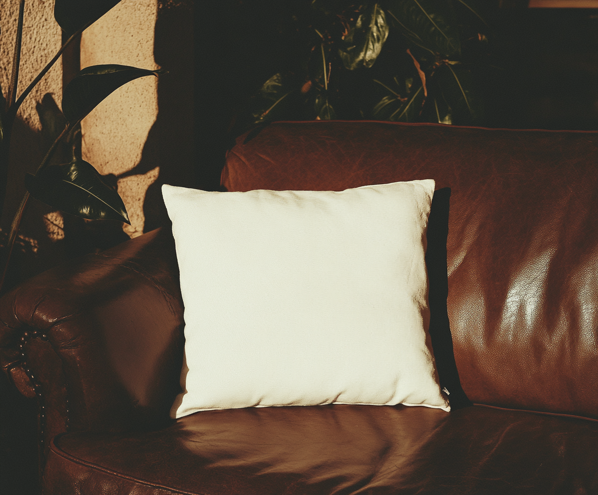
the surface at x=369, y=297/the surface at x=247, y=73 closer to camera - The surface at x=369, y=297
camera depth of the rubber plant leaf @ x=76, y=191 - 1.30 meters
the white pillow @ x=303, y=297 depth value - 1.24 meters
true distance the rubber plant leaf @ x=76, y=191 to the white pillow @ x=303, y=297 - 0.43 meters
